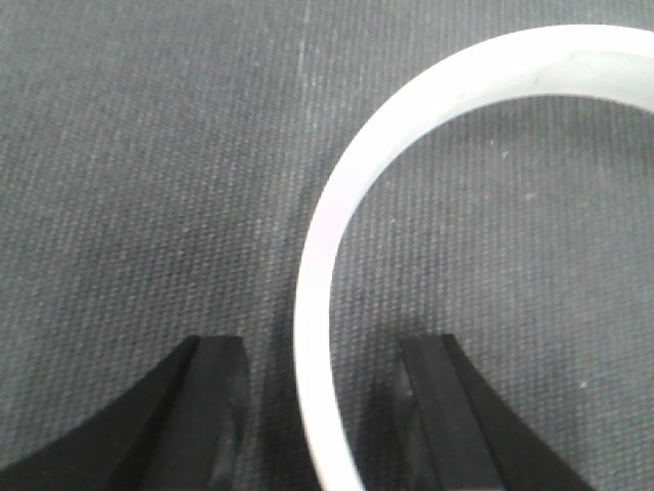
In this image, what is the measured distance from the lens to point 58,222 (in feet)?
0.452

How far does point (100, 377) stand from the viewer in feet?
0.413

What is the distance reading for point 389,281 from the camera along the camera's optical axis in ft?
0.451

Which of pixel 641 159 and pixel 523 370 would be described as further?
pixel 641 159

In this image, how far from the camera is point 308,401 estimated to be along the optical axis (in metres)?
0.107

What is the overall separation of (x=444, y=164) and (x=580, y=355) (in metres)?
0.063

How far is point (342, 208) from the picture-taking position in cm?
12.4

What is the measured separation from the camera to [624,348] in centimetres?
13.6

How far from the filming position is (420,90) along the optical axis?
129mm

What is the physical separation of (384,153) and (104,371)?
9.1cm

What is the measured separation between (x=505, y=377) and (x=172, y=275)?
0.298ft

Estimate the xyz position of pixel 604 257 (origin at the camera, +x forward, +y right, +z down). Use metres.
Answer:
(0.143, 0.082, 0.010)

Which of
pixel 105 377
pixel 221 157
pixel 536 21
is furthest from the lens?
pixel 536 21

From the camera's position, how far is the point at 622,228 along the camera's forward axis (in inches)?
5.74

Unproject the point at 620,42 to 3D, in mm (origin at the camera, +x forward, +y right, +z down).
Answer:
(139, 84, -49)

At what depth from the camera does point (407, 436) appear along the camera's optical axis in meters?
0.090

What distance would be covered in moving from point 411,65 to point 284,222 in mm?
65

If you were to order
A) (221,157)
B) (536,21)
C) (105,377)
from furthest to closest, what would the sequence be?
1. (536,21)
2. (221,157)
3. (105,377)

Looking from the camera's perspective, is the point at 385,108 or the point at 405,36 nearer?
the point at 385,108

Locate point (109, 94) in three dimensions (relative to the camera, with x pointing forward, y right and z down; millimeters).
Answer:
(151, -59, -37)

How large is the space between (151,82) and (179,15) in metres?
0.025

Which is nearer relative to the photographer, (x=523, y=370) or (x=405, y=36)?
(x=523, y=370)

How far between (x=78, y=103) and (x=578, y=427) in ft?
0.531
